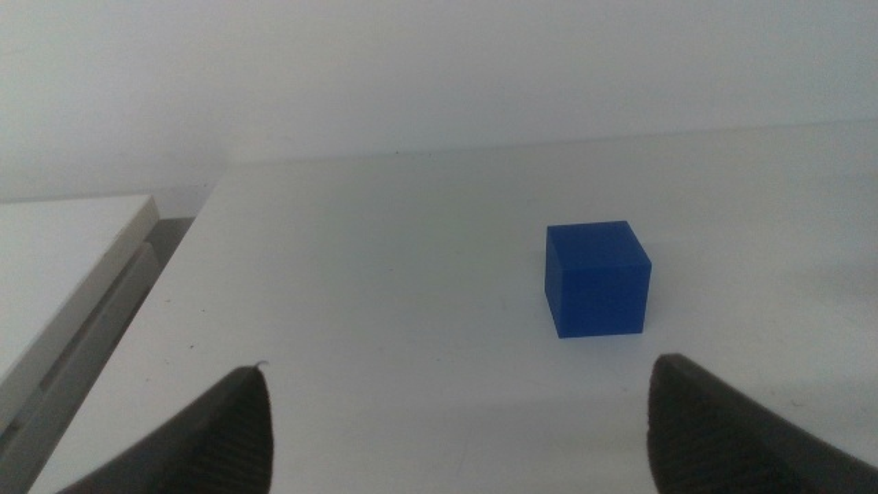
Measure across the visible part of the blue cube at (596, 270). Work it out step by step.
Actual size: about 6.7 cm
Endpoints: (594, 224), (601, 333)
Size in pixels = sqrt((601 - 594)^2 + (333 - 224)^2) = 109 px
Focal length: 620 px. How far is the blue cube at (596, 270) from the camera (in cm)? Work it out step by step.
Depth = focal length * actual size / size in pixels = 620 * 6.7 / 109 = 38.1 cm
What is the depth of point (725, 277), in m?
0.414
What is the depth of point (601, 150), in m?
0.594
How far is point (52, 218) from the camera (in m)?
0.538
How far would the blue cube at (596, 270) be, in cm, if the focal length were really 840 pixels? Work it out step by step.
Depth = focal length * actual size / size in pixels = 840 * 6.7 / 109 = 51.6 cm
